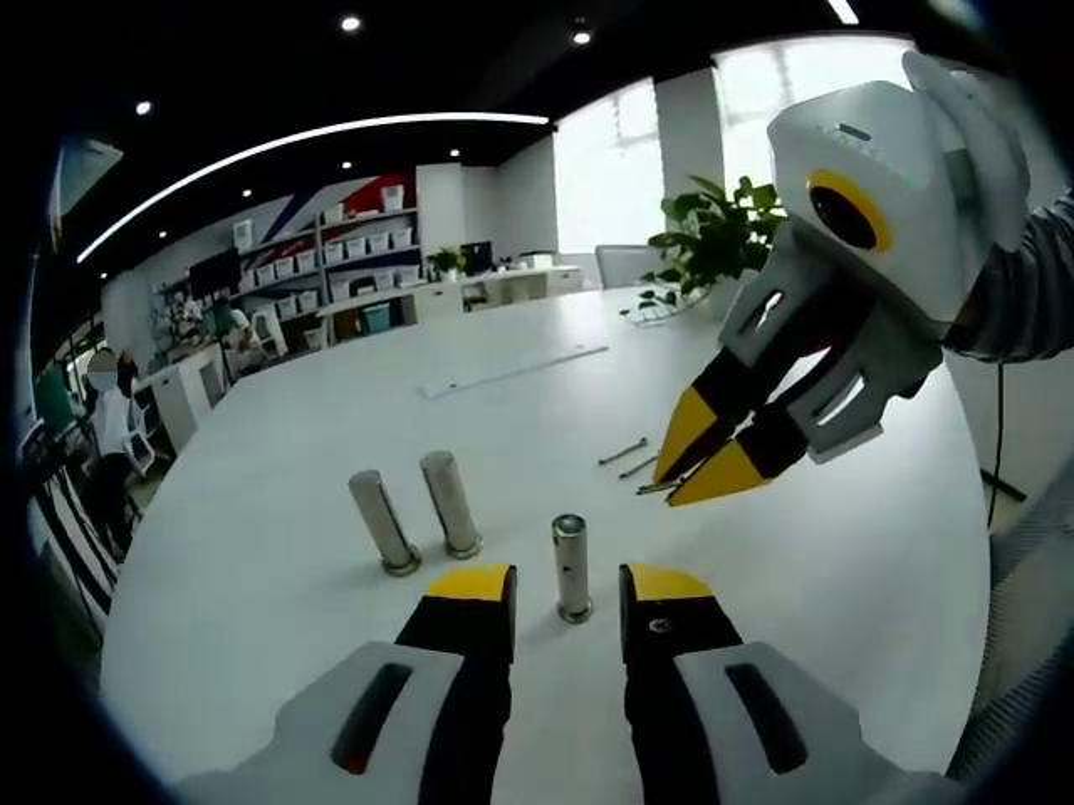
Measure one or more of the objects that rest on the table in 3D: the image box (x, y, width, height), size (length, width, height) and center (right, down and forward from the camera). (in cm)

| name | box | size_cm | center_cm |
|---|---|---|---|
| silver metal cylinder | [552, 513, 40, 111] | [1.3, 1.2, 6.1] | [1.5, 7.6, 14.1] |

